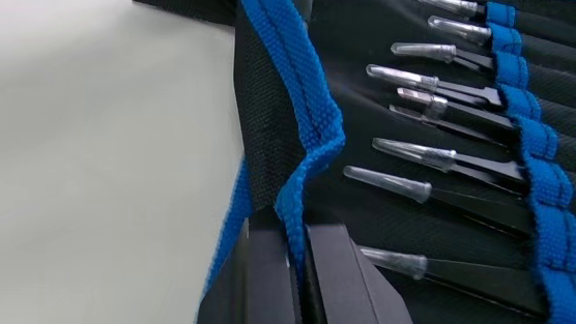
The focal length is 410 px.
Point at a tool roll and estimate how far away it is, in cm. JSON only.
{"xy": [406, 87], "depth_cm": 14.6}
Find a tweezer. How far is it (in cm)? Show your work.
Location: (510, 218)
Endpoints: (345, 166), (532, 225)
Size in pixels = sqrt((532 - 345)**2 + (225 - 166)**2) = 196 px
Real size ~ 5.6 cm
Distance = focal length * real size / size in pixels = 410 * 5.6 / 196 = 11.7 cm
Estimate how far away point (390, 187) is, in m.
0.12
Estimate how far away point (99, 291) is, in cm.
9.8
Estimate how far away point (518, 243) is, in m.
0.11
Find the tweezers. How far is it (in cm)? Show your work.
Location: (485, 97)
Endpoints: (368, 74), (500, 100)
Size in pixels = sqrt((500 - 368)**2 + (100 - 74)**2) = 135 px
Real size ~ 4.7 cm
Distance = focal length * real size / size in pixels = 410 * 4.7 / 135 = 14.3 cm
